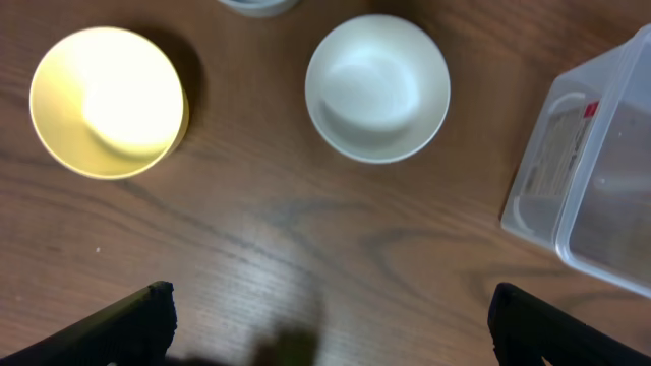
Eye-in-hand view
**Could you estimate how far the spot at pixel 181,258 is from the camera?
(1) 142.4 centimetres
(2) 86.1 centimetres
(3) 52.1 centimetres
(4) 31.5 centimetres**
4

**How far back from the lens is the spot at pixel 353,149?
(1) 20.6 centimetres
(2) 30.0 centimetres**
2

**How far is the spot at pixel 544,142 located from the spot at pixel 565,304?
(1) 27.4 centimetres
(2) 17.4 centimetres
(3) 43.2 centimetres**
2

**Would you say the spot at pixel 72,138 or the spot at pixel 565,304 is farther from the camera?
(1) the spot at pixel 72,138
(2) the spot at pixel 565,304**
2

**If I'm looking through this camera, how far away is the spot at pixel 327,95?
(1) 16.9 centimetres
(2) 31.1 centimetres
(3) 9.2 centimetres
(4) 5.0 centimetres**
2

